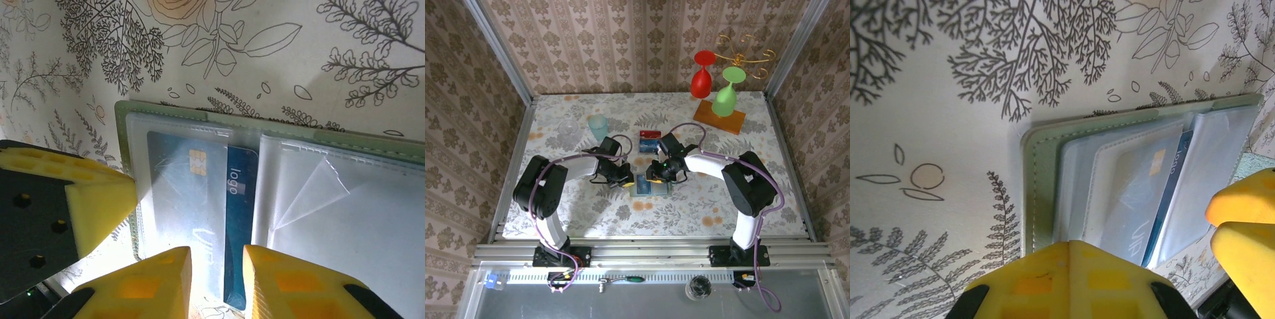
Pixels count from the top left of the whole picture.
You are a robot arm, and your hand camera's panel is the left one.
* **the blue credit card seen at (x=239, y=219) alignment move from the gripper axis (mm):** right: 10; up: 2
* **the grey-green card holder seen at (x=123, y=119) left-right relation to gripper:** left
* **Hand cam up/down from the gripper's centerline for the grey-green card holder seen at (x=123, y=119):** up
